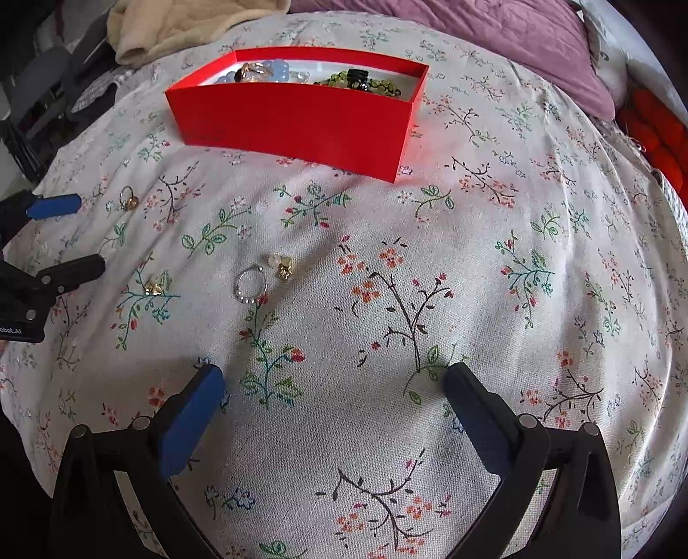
**Question:** i need the depth for point (295, 296)
Roughly is fine. Answer in a sentence.
**Answer:** Point (295, 296) sits about 12cm away.

**Question:** So how far is point (258, 132) from point (520, 147)? Roughly is fine. Answer in a sentence.
**Answer:** It comes to 23cm.

**Question:** How far apart, point to point, are point (362, 496) and point (518, 252)? Roughly is fine. Tell me briefly.
**Answer:** Just about 15cm.

